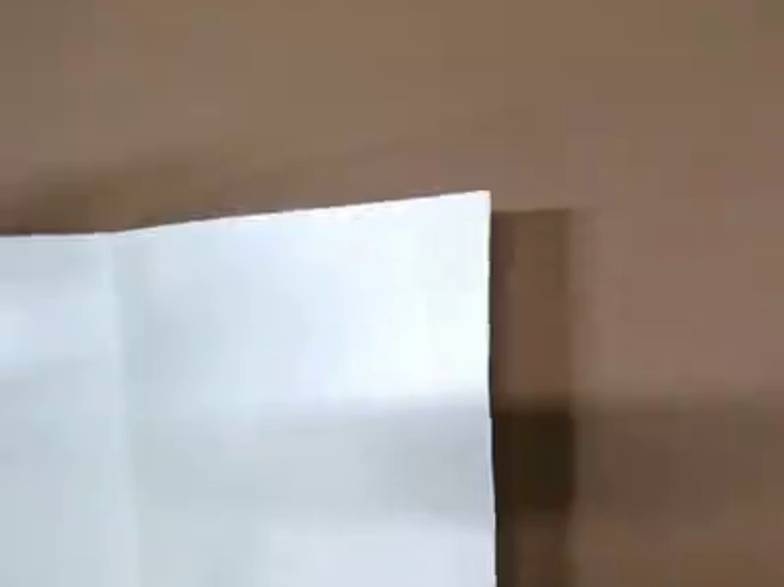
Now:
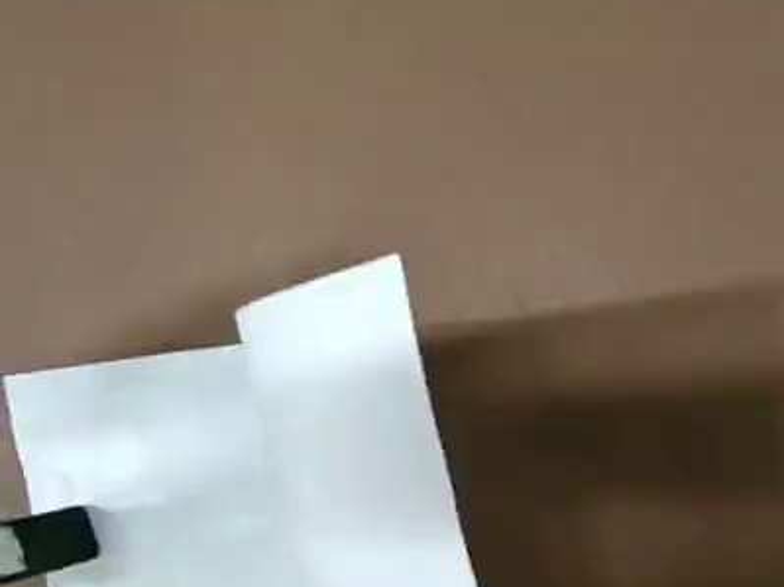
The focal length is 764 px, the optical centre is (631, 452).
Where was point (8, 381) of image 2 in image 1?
out of view
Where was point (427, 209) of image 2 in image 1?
[263, 121]
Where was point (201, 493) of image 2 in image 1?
[12, 386]
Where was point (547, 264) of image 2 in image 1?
[370, 184]
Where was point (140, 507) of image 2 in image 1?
out of view
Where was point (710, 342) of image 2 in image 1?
[508, 266]
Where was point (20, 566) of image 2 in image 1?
out of view
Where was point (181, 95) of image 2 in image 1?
out of view
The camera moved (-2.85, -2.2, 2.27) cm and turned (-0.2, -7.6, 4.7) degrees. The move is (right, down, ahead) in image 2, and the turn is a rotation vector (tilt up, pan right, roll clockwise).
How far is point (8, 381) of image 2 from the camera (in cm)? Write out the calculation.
Match in image 1: out of view, so can't triangulate
Depth by eye ≈ 30.0 cm
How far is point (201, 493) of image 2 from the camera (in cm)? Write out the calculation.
Match in image 1: (12, 386)
Lens distortion: small
Without the rotation = (12, 386) rotated by (0.2, 7.6, -4.7) degrees = (161, 432)
Disparity in y = 432 − 493 = -61 px
Pixels from centre = 432 − 452 = -20 px
Depth = (focal length × move down − pixels from centre × move ahead) ÷ disparity = (764 × (-2.2) − (-20) × 2.27) ÷ (-61) = (-1680.8 − (-45.4)) ÷ (-61) = -1635.4 ÷ (-61) = 26.8 cm
